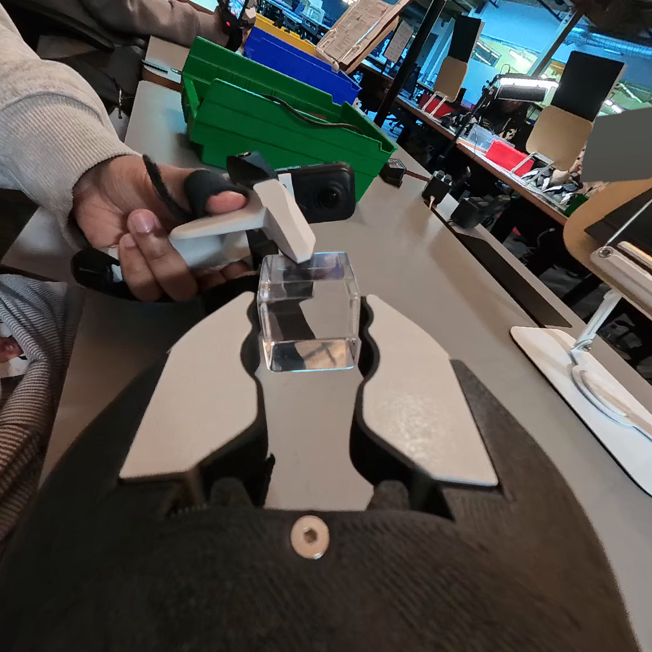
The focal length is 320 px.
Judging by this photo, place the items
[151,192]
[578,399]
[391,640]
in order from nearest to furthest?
1. [391,640]
2. [151,192]
3. [578,399]

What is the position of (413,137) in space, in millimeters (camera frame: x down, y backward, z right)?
(-1847, -3111, 845)

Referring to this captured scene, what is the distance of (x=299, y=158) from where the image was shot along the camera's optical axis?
0.451 meters

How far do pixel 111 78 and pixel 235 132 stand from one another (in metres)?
0.589

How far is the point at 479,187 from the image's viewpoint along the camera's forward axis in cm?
210.3

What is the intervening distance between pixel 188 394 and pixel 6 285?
348 millimetres

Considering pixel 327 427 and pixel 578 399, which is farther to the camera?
pixel 578 399

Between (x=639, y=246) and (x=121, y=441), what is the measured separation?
1.542 ft

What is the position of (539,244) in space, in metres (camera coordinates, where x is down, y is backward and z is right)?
(-0.433, -1.726, 1.114)

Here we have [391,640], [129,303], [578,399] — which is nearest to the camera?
[391,640]

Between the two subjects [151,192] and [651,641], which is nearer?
[151,192]

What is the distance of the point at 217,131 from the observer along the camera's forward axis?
0.389 m

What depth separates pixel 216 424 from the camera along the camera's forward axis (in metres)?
0.072

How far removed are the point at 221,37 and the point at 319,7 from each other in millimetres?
5683

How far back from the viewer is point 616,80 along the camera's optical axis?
4.724 feet

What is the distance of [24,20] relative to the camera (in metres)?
0.625

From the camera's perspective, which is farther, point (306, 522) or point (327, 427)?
point (327, 427)

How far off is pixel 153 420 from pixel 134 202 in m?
0.179

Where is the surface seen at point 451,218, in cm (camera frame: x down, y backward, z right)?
(-24.0, -72.0, 27.7)

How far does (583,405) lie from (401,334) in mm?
414

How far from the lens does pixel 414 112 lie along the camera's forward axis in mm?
2487

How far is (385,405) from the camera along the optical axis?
0.262ft

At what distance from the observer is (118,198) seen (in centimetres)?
19.6
